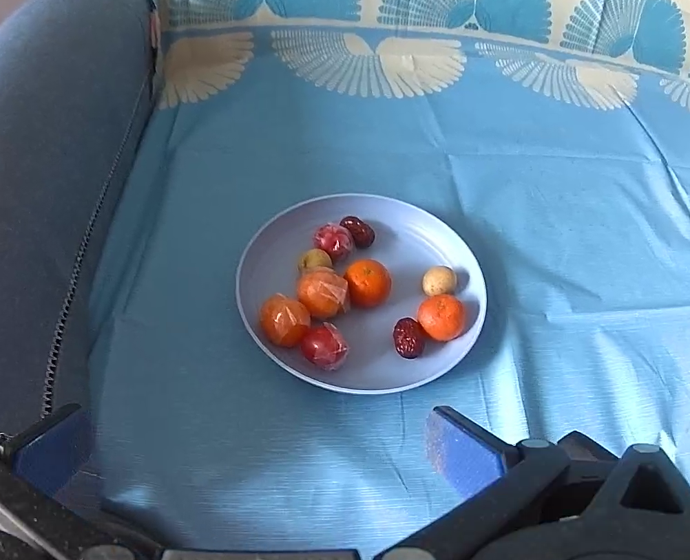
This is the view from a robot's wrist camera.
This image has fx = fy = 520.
Operator: distance from camera to the pale blue plate located at (456, 261)?
Robot: 41.8 centimetres
Operator: Find the distance between the blue padded armrest located at (1, 185) and the camera.
Robot: 29.3 centimetres
Operator: how far away is the cloth located at (587, 240) from the camera in this shot
Robot: 46.3 centimetres
Operator: Need the camera-distance difference: the spot at pixel (134, 294) minus the spot at pixel (213, 537).
Robot: 9.9 centimetres
Operator: How far away from the viewer does the spot at pixel (668, 155) sit?
Robot: 56.2 centimetres
